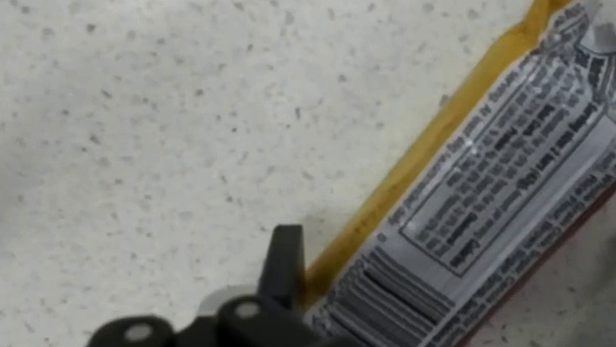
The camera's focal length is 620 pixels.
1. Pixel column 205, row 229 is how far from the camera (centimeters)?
18.3
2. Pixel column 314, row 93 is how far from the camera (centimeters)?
16.6
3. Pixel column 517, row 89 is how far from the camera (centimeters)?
12.9
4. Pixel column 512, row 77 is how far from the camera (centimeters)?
12.9
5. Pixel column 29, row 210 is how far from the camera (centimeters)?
18.8
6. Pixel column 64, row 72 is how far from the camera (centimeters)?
17.3
